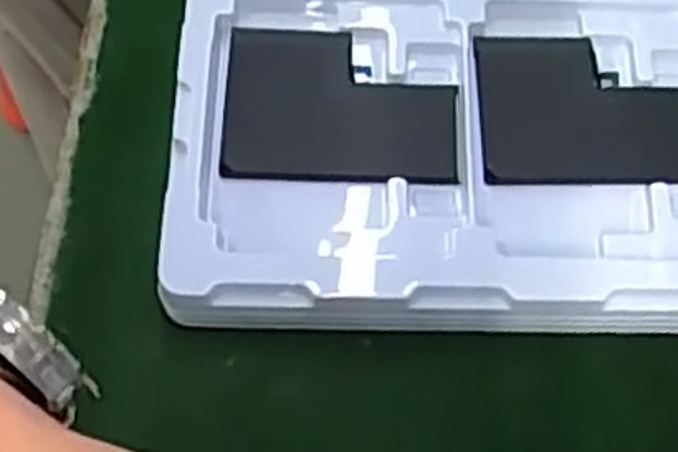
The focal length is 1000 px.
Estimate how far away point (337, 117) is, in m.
0.391
